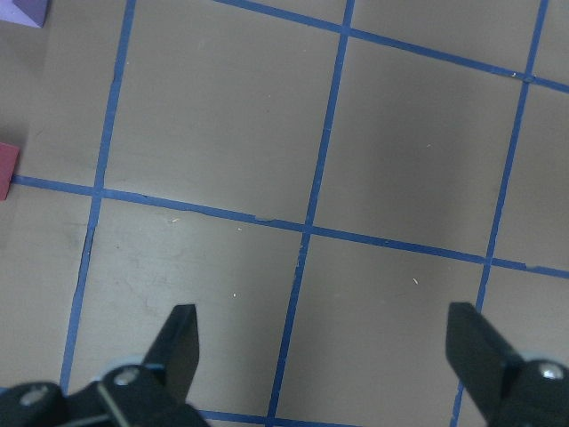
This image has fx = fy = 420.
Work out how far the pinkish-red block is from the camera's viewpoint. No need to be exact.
42 cm

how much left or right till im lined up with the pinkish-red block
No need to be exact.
Left by 31 cm

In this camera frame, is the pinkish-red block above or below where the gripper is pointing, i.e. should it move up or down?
Up

